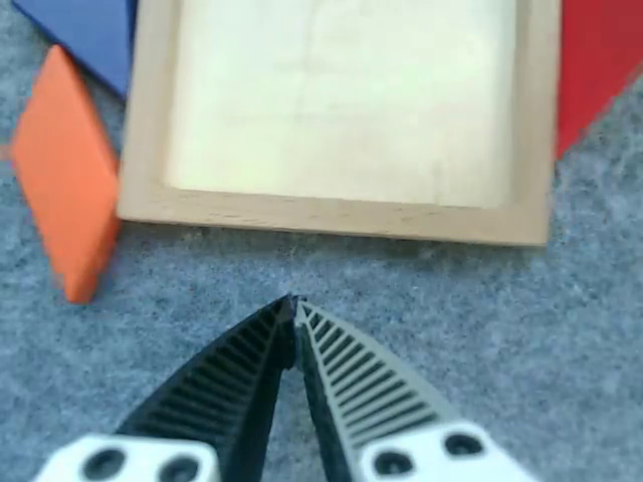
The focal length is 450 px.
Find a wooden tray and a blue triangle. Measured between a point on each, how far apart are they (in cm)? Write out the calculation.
Wooden tray: at (376, 117), depth ≈ 13.3 cm
Blue triangle: at (94, 29), depth ≈ 13.0 cm
Difference across the image ≈ 8.4 cm
Depth difference = 13.3 - 13.0 = 0.3 cm
Distance = sqrt(difference across the image^2 + depth difference^2) = sqrt(8.4^2 + 0.3^2) = 8.4 cm
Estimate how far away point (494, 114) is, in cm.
13.2
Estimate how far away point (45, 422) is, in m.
0.129
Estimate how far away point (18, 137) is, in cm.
13.2
